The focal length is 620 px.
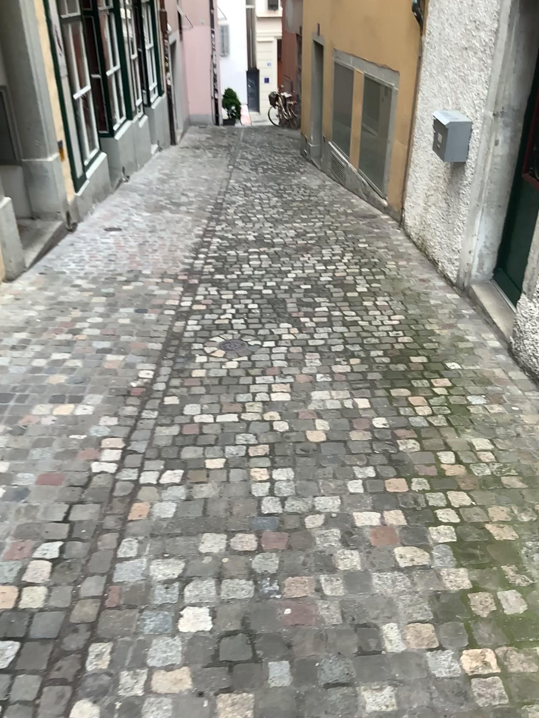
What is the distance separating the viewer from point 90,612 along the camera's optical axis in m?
1.95

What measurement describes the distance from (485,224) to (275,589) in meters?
3.18

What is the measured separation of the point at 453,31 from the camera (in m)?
4.40

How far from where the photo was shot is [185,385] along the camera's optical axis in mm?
3323

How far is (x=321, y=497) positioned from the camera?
245 cm

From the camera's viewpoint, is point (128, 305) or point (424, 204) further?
point (424, 204)

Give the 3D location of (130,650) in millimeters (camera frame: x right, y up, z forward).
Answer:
(-407, -856, 1820)

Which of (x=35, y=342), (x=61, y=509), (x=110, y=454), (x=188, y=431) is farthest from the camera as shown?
(x=35, y=342)

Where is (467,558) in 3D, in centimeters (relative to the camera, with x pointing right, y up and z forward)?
(68, -69, 213)

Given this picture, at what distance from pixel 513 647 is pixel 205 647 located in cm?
90

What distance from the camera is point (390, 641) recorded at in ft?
5.98

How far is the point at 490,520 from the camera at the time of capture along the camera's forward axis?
2.30m

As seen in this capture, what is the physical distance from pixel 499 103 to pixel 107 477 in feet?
10.7

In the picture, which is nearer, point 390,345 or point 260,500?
point 260,500

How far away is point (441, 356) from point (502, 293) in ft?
3.41

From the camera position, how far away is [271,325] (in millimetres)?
4084

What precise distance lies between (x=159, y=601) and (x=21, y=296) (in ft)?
10.3

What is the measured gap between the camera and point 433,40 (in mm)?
4586

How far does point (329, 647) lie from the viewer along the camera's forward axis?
1.81 m

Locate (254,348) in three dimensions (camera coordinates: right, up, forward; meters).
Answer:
(-0.09, 0.07, 3.76)

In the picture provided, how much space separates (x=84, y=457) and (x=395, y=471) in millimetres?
1338

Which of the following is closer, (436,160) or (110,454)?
(110,454)

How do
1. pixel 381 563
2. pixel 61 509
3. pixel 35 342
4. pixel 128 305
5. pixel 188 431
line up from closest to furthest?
pixel 381 563
pixel 61 509
pixel 188 431
pixel 35 342
pixel 128 305
